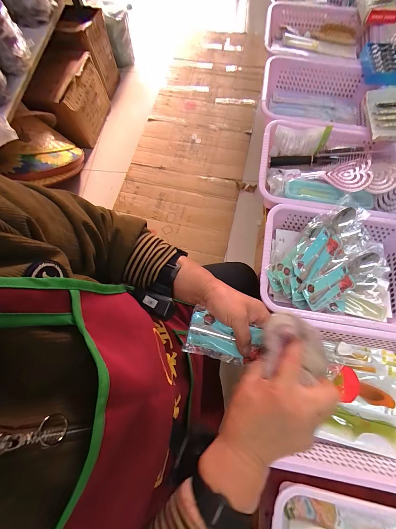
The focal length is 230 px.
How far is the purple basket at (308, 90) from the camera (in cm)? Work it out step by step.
Opposite edges: (262, 89), (368, 89)
Physical span ≈ 31.8 cm
Span in pixels = 368 - 262 = 106 px
Distance from the camera = focal length × physical span / span in pixels = 230 × 31.8 / 106 = 69.0 cm
